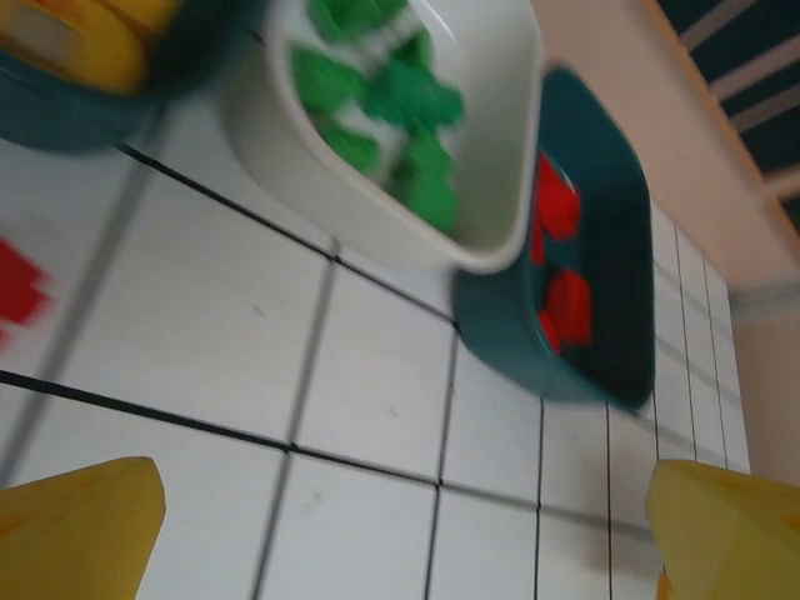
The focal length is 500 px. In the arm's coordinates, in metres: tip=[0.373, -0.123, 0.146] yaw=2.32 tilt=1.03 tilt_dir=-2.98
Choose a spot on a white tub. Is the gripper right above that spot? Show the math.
White tub: at (488, 40)
Spot straight below the gripper: (160, 475)
Error right in the image ≈ 0.174 m
Error up in the image ≈ 0.309 m
Image right, in the arm's axes = (cos(yaw), sin(yaw)) = (cos(2.32), sin(2.32)) = (-0.681, 0.732)
Image up, in the arm's axes = (-sin(yaw), cos(yaw)) = (-0.732, -0.681)
Move = error right · image right + error up · image up = 0.174 · (-0.681, 0.732) + 0.309 · (-0.732, -0.681) = (-0.345, -0.083) m
Target = tip + move = (0.373, -0.123) + (-0.345, -0.083) = (0.028, -0.206) m
Length of the move = √((-0.345)² + (-0.083)²) = 0.355 m
Lined up (within 0.02 m)? 0.355 ≥ 0.02, so no
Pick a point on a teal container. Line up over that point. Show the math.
Teal container: at (613, 371)
Spot straight below the gripper: (160, 475)
Error right in the image ≈ 0.295 m
Error up in the image ≈ 0.074 m
Image right, in the arm's axes = (cos(yaw), sin(yaw)) = (cos(2.32), sin(2.32)) = (-0.681, 0.732)
Image up, in the arm's axes = (-sin(yaw), cos(yaw)) = (-0.732, -0.681)
Move = error right · image right + error up · image up = 0.295 · (-0.681, 0.732) + 0.074 · (-0.732, -0.681) = (-0.255, 0.166) m
Target = tip + move = (0.373, -0.123) + (-0.255, 0.166) = (0.118, 0.043) m
Length of the move = √((-0.255)² + 0.166²) = 0.304 m
Already lined up (within 0.02 m)? 0.304 ≥ 0.02, so no
